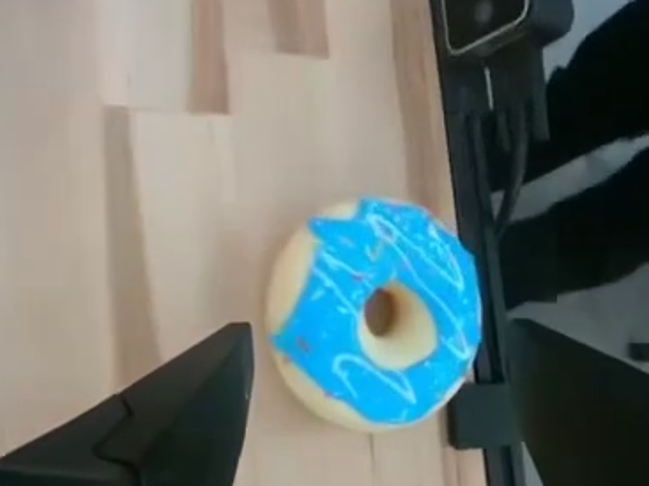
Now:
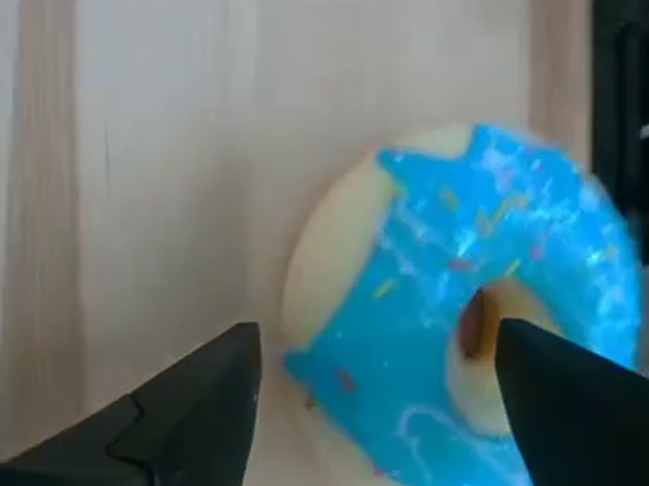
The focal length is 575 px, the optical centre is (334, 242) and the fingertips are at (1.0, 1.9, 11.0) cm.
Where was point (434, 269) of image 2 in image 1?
[344, 282]
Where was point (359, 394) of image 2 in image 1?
[311, 352]
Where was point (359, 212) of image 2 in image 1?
[300, 256]
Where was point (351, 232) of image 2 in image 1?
[296, 267]
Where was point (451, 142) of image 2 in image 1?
[347, 210]
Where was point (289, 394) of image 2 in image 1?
[273, 358]
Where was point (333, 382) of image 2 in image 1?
[296, 347]
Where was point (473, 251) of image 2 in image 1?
[365, 270]
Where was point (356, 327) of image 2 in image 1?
[305, 316]
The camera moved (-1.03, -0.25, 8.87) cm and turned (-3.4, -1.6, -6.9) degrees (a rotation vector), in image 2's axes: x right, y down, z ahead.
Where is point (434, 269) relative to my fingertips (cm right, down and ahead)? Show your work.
Same point in image 1: (344, 282)
Lens distortion: small
With the camera's turn undone = (344, 282) rotated by (3.4, 1.6, 6.9) degrees = (357, 250)
Parallax in x = 357 - 434 = -77 px
Pixels from centre = 357 - 334 = 23 px
Depth = (focal length * move right - pixels from centre * move ahead) / parallax = (575 * (-1.03) - 23 * 8.87) / (-77) = (-592.25 - 204.01) / (-77) = -796.26 / (-77) = 10.3 cm
Right of the camera = (x - centre x) * depth / focal length = (434 - 334) * 10.3 / 575 = 1.8 cm
Down from the camera = (y - centre y) * depth / focal length = (269 - 242) * 10.3 / 575 = 0.5 cm
Offset = (right, down, depth) - fingertips = (1.8, 0.5, 10.3) - (1.0, 1.9, 11.0) = (0.8, -1.4, -0.7) cm
Between the fingers? maybe
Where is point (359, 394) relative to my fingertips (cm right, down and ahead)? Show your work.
Same point in image 1: (311, 352)
Lens distortion: small
With the camera's turn undone = (311, 352) rotated by (3.4, 1.6, 6.9) degrees = (316, 314)
Parallax in y = 314 - 394 = -80 px
Pixels from centre = 314 - 242 = 72 px
Depth = (focal length * move down - pixels from centre * move ahead) / parallax = (575 * (-0.25) - 72 * 8.87) / (-80) = (-143.75 - 638.64) / (-80) = -782.39 / (-80) = 9.8 cm
Right of the camera = (x - centre x) * depth / focal length = (359 - 334) * 9.8 / 575 = 0.4 cm
Down from the camera = (y - centre y) * depth / focal length = (394 - 242) * 9.8 / 575 = 2.6 cm
Offset = (right, down, depth) - fingertips = (0.4, 2.6, 9.8) - (1.0, 1.9, 11.0) = (-0.6, 0.7, -1.2) cm
Between the fingers? yes
